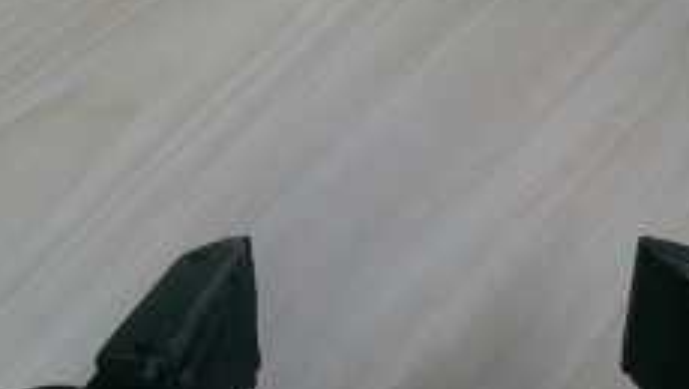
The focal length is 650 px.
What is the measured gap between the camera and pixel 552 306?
152 millimetres

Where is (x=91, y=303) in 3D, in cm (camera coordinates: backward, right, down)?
(-15.8, -6.0, 2.6)

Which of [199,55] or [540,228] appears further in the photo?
[199,55]

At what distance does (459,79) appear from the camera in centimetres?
18.6

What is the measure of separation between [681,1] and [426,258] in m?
0.118

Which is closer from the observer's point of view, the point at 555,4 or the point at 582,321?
the point at 582,321

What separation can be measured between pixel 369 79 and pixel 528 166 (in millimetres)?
51

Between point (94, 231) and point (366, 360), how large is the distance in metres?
0.076

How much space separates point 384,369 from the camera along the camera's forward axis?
14.7cm

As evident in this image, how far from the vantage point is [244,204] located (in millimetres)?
170

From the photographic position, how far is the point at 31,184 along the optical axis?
0.176 metres

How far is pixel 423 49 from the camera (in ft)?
0.631

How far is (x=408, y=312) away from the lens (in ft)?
0.502

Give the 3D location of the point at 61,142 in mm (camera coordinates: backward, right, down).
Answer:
(-182, -76, -14)

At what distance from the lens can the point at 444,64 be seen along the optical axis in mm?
189

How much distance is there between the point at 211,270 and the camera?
0.297 feet

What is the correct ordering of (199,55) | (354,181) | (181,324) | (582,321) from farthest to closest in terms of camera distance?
(199,55) > (354,181) > (582,321) > (181,324)

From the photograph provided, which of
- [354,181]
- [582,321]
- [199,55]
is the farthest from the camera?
[199,55]

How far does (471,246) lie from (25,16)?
0.150 meters

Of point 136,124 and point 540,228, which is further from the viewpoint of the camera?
point 136,124

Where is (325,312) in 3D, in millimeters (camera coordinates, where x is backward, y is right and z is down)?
(-154, -4, 28)

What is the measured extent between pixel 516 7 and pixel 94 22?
127 mm

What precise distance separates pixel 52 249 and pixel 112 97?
4.8 centimetres
